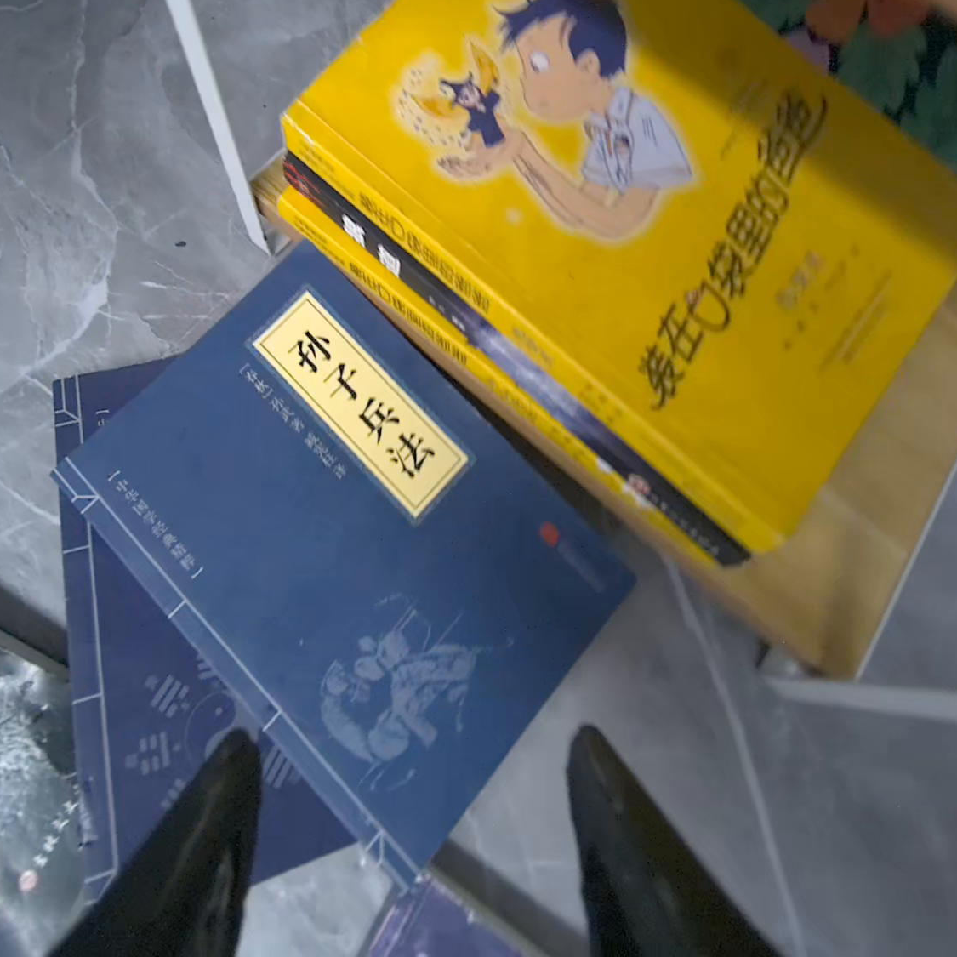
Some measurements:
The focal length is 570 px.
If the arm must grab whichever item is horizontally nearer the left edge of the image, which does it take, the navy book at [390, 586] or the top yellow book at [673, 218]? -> The navy book
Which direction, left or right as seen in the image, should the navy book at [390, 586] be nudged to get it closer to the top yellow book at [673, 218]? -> Right
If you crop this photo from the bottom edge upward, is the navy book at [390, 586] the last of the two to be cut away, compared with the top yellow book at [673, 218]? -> No
